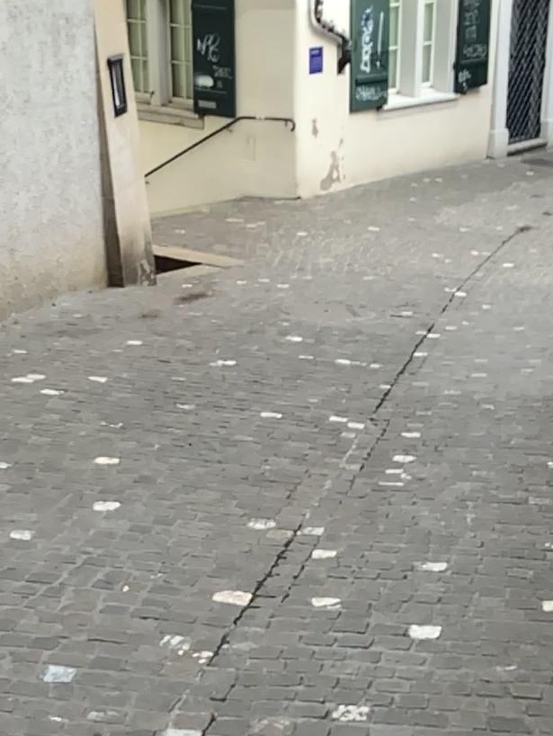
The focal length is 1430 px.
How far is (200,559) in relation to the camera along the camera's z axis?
4723 millimetres

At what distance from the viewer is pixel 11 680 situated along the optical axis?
12.3 feet

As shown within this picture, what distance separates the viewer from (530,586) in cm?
457

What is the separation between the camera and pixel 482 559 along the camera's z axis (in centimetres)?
480

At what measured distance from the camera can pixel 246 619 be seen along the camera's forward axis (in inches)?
167
